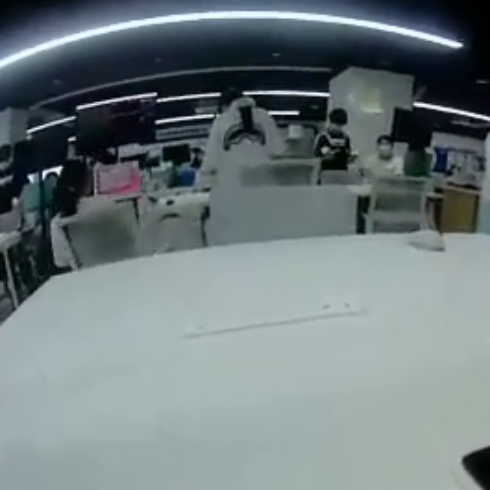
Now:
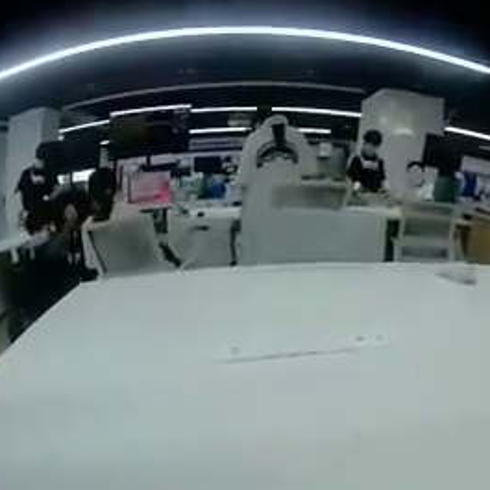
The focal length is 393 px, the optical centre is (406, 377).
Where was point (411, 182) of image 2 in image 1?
[380, 155]
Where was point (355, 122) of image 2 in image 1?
[323, 103]
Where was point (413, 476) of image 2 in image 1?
[381, 435]
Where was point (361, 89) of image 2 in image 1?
[328, 69]
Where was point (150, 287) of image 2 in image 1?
[122, 272]
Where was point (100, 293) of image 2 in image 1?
[73, 282]
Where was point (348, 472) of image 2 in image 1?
[314, 435]
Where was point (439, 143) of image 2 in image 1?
[407, 117]
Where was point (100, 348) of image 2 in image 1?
[70, 336]
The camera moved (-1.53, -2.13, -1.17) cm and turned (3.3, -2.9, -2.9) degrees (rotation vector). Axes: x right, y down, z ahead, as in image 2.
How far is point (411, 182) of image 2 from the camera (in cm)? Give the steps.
Match in image 1: (380, 155)
Lens distortion: too large to triangulate
Depth ≈ 433.3 cm
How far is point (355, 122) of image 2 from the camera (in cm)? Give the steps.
Match in image 1: (323, 103)
Lens distortion: too large to triangulate
Depth ≈ 530.6 cm
